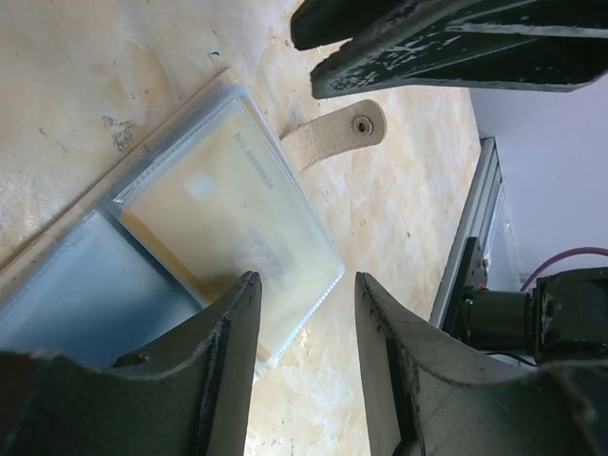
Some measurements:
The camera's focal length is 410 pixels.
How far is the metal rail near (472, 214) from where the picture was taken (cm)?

49.5

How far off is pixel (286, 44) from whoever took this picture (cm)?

20.7

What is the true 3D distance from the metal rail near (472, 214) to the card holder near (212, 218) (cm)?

42.6

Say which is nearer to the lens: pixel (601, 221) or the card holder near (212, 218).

card holder near (212, 218)

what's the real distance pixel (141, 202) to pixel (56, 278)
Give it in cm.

3.1

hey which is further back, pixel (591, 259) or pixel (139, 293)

pixel (591, 259)

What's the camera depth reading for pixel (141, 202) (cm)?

12.4

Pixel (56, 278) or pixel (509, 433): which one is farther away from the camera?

pixel (56, 278)

